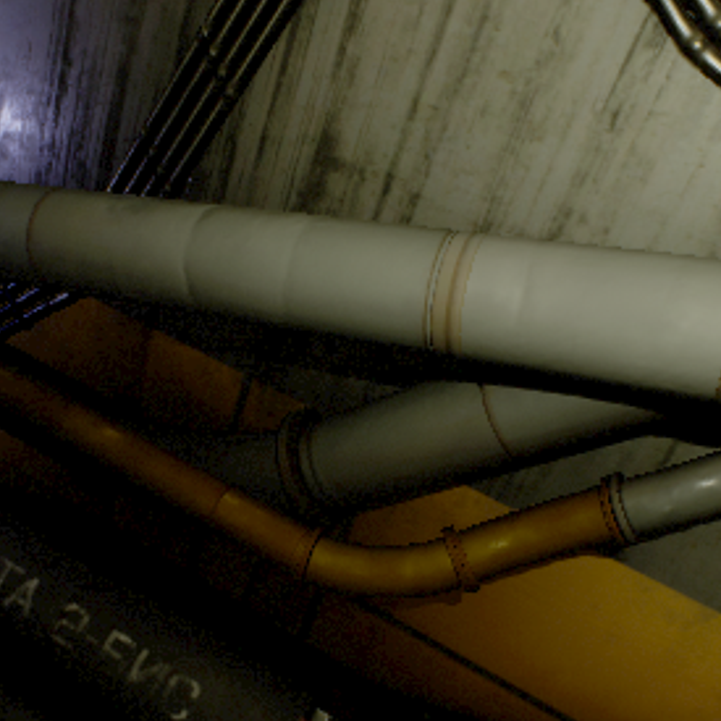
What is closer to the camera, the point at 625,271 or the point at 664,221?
the point at 625,271

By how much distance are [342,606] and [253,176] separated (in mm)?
2651

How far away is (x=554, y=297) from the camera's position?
10.2 ft

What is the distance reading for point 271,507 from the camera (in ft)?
13.4

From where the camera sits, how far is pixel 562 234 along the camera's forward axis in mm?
4244

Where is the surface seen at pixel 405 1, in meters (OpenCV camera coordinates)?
(0.18, -1.68, 4.28)

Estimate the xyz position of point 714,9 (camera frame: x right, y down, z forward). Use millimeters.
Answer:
(1397, -1384, 3771)

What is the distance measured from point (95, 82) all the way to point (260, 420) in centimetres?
222

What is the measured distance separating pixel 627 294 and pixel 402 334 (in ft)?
2.71

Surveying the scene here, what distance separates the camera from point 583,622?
15.2ft

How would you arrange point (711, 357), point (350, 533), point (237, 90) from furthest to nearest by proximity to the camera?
1. point (350, 533)
2. point (237, 90)
3. point (711, 357)

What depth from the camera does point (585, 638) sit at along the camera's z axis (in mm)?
4637

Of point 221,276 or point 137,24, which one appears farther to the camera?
point 137,24

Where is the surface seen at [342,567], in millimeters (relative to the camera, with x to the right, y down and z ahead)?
(-100, 993, 3889)

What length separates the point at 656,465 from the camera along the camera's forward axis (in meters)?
4.31

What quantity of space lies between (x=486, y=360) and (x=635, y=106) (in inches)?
58.5

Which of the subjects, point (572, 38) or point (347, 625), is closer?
point (572, 38)

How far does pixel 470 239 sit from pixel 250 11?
2063 millimetres

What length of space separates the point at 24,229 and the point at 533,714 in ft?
12.7

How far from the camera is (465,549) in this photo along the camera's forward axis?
3853 millimetres

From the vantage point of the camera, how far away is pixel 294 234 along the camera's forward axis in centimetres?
350

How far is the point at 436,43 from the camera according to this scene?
4.27 metres

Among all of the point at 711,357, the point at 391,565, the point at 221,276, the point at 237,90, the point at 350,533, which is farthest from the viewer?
the point at 350,533
